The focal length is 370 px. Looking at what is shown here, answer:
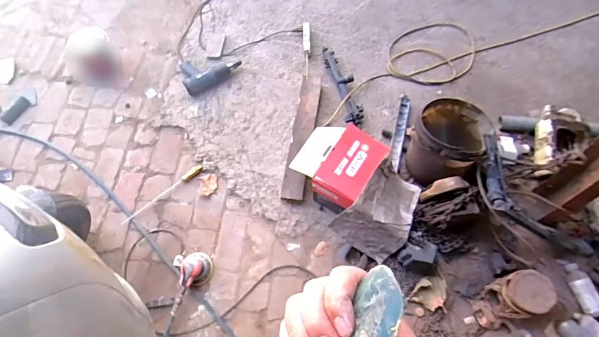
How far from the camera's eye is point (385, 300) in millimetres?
243

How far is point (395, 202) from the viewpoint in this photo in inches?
53.64

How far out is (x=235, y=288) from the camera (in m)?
1.37

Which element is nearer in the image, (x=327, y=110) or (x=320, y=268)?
(x=320, y=268)

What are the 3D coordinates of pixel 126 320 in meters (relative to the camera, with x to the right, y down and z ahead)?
(-0.446, 0.392, 0.964)

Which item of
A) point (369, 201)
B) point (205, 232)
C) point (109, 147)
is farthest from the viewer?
point (109, 147)

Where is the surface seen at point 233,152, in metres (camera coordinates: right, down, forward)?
(-0.276, -0.065, 1.553)

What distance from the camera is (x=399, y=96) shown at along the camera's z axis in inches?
63.74

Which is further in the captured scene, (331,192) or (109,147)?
(109,147)

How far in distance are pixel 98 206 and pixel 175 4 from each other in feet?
3.65

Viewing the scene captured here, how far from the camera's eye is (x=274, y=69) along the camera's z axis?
1721mm

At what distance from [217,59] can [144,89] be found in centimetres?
35.5

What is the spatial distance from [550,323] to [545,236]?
296 millimetres

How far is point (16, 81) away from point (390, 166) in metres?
1.71

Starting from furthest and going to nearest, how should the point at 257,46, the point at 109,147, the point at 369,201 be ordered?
the point at 257,46 → the point at 109,147 → the point at 369,201

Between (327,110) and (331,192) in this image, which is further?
(327,110)

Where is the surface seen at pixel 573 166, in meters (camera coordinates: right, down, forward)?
(0.898, -0.005, 1.229)

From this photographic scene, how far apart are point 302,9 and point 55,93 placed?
121.5cm

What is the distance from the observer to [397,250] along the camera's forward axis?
1.33 meters

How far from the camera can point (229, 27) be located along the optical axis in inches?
70.77

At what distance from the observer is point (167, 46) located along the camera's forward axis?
5.938ft

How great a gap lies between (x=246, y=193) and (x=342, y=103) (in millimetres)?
552

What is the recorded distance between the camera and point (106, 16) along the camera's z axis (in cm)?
187.5
